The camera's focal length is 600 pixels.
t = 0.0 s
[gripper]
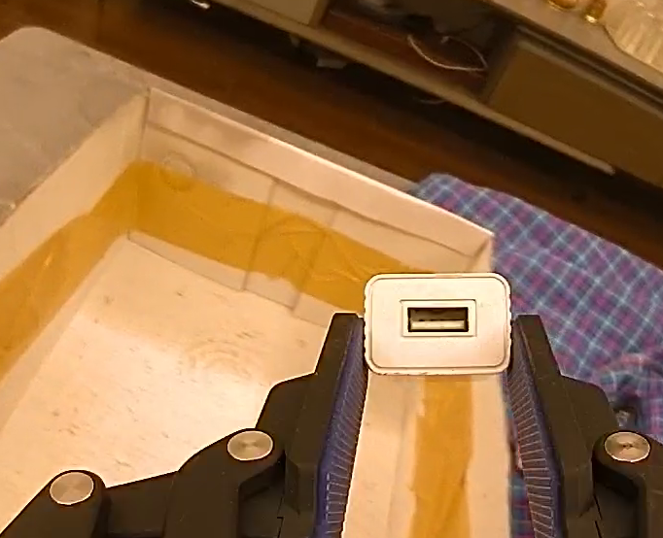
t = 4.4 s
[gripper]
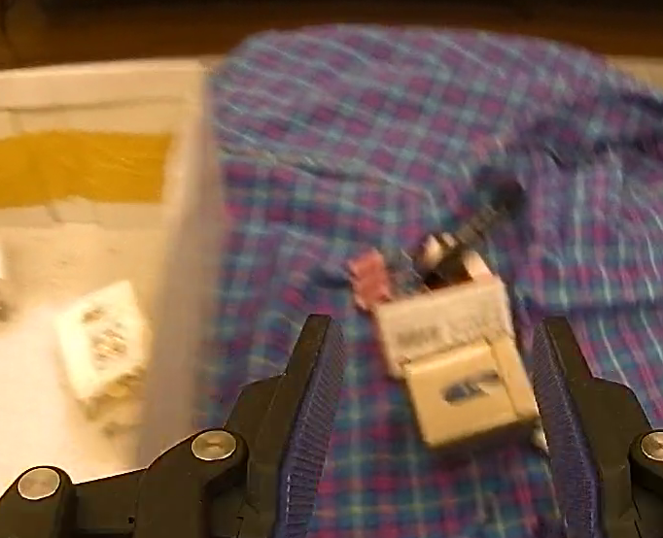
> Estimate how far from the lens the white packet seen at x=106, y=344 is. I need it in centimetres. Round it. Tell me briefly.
About 30 cm.
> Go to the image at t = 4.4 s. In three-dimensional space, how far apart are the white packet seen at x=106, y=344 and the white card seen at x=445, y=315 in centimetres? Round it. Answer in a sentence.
It's about 18 cm.
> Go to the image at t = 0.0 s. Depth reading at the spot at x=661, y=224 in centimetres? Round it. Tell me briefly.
Estimated at 171 cm.
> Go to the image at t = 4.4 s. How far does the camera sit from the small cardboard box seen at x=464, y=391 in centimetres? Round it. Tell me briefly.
Somewhere near 26 cm.
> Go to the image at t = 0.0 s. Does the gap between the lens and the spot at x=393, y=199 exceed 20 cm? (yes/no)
Yes
